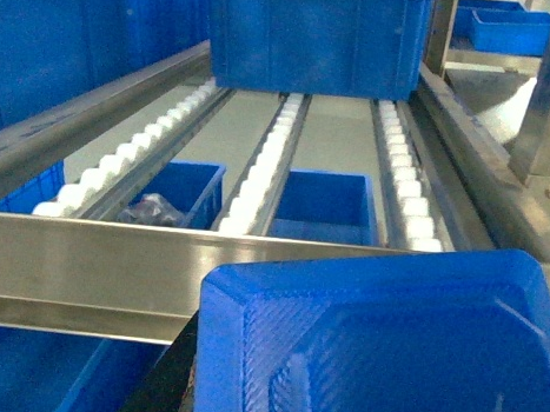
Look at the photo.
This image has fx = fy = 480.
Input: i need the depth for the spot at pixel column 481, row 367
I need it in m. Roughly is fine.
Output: roughly 0.06 meters
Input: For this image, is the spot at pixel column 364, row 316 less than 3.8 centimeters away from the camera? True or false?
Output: false
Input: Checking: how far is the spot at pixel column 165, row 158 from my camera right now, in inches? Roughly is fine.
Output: roughly 23 inches
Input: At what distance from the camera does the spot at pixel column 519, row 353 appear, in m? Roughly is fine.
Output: roughly 0.06 meters
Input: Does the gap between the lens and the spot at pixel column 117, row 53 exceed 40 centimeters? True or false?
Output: true
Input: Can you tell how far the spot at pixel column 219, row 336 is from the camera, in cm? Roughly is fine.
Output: roughly 7 centimeters
